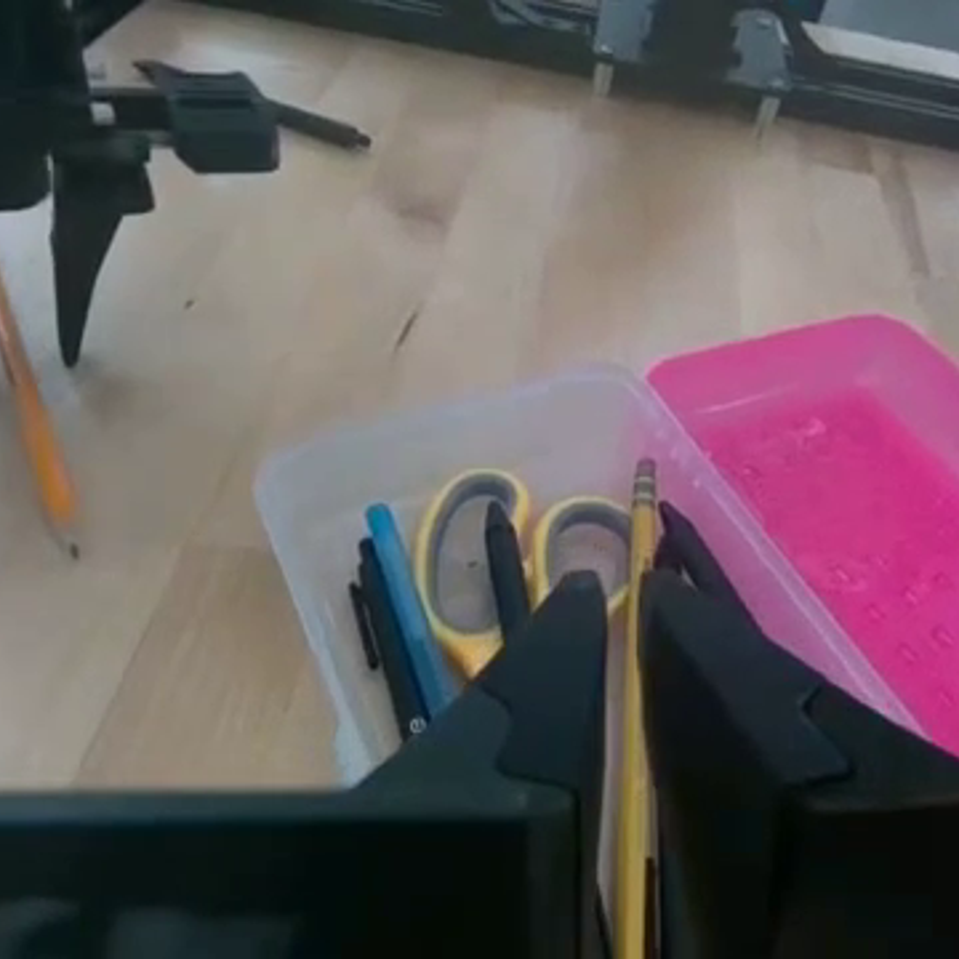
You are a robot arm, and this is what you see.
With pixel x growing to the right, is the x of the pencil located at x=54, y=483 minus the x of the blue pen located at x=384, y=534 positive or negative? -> Negative
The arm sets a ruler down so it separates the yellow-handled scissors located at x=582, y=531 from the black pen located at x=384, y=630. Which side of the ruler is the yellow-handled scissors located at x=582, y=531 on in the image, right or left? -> Right
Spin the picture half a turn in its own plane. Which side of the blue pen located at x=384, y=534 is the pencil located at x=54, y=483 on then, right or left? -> Right
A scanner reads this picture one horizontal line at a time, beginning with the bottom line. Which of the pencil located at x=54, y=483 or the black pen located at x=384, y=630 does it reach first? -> The black pen
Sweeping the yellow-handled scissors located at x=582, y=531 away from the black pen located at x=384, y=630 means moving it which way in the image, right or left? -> Right
